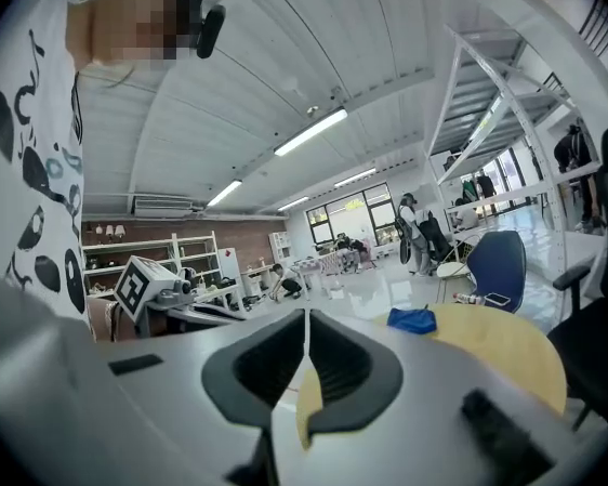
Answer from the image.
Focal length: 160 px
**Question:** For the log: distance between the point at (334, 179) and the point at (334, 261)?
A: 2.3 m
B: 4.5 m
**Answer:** A: 2.3 m

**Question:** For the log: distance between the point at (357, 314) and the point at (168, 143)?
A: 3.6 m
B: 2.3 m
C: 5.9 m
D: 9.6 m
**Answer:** A: 3.6 m

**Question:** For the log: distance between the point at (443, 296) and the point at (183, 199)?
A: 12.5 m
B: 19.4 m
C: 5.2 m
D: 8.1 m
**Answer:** C: 5.2 m

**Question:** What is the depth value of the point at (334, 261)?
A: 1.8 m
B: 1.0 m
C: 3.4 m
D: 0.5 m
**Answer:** C: 3.4 m

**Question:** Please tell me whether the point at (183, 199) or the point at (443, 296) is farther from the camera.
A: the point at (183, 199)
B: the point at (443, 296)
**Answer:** A: the point at (183, 199)

